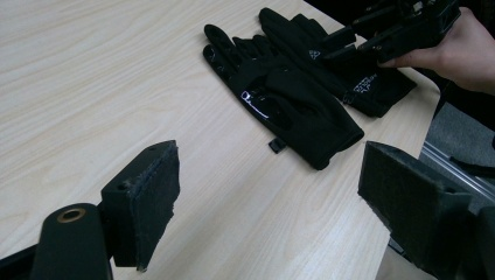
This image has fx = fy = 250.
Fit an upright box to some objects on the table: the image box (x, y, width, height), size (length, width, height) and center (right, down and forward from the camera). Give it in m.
1. black glove: [203, 24, 161, 146], [0.208, 0.085, 0.023], [0.029, -0.062, 0.284] m

